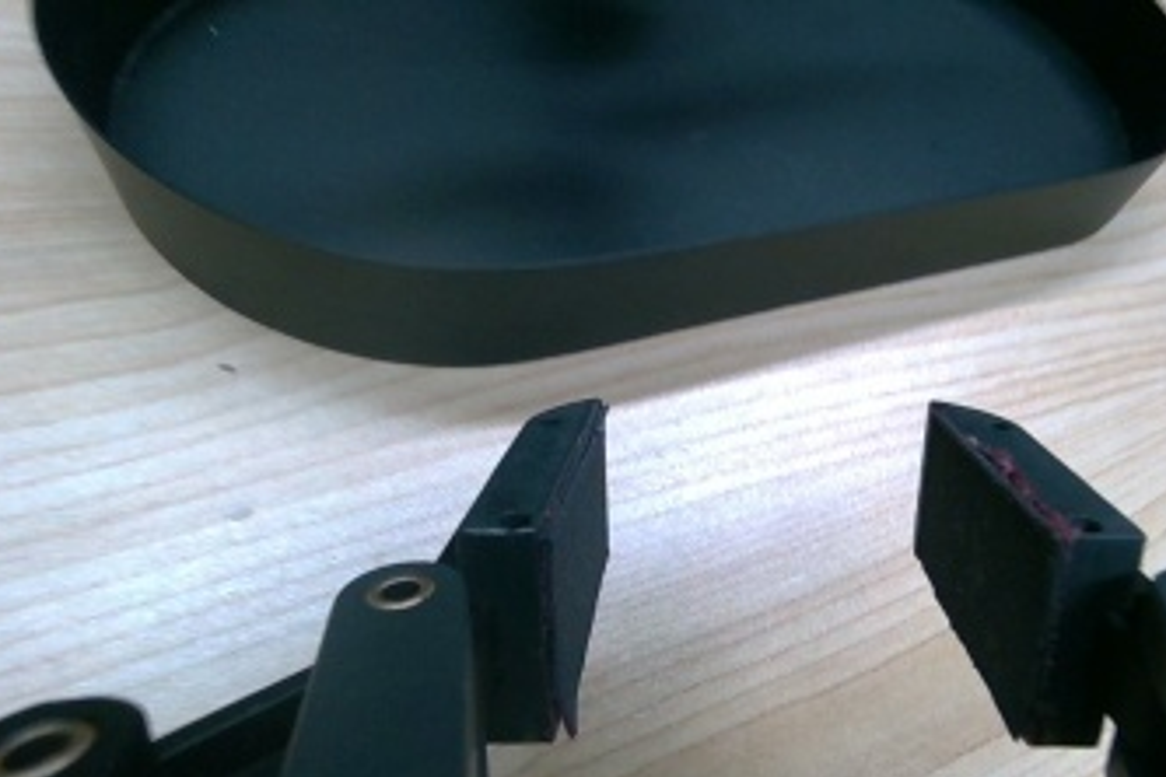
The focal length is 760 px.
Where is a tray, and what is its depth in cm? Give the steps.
Location: (463, 183)
Edge pixels: (117, 182), (1139, 182)
Apparent span = 1139 − 117 = 1022 px
Actual span ≈ 22.9 cm
Distance = focal length × actual span / apparent span = 760 × 22.9 / 1022 = 17.0 cm
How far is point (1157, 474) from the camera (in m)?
0.180
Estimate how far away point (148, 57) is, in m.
0.175
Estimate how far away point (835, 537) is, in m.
0.153
